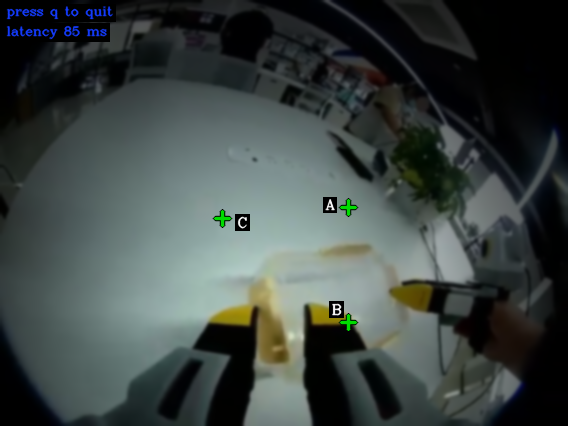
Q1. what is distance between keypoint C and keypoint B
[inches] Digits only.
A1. 7.7

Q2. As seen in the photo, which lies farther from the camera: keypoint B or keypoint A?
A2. keypoint A

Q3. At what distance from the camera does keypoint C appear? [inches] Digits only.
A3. 9.2

